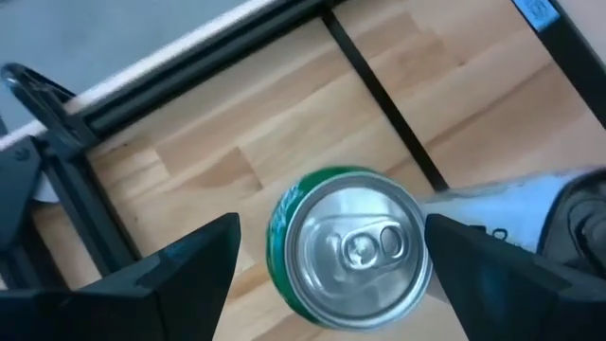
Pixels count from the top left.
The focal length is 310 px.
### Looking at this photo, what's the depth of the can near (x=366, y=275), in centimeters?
10.9 cm.

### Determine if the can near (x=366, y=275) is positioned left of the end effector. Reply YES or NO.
NO.

